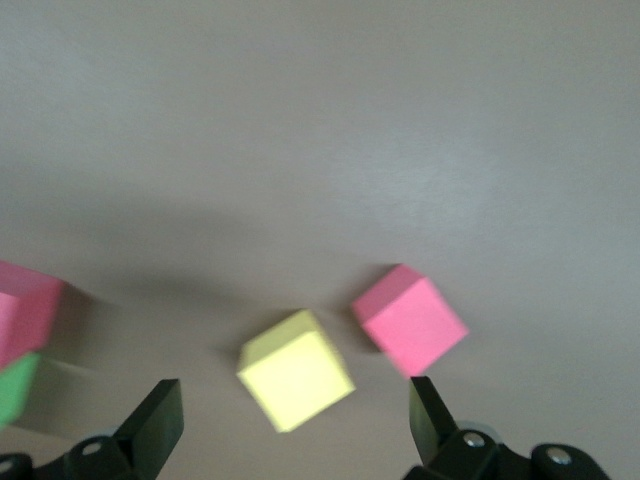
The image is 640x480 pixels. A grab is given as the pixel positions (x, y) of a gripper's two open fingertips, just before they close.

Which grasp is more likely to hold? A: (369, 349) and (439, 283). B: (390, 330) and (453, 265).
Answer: A

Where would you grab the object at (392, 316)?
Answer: [[367, 346], [440, 286]]

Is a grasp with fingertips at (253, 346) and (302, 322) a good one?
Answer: No

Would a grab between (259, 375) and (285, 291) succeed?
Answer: No

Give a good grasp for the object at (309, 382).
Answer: [[262, 409], [354, 356]]

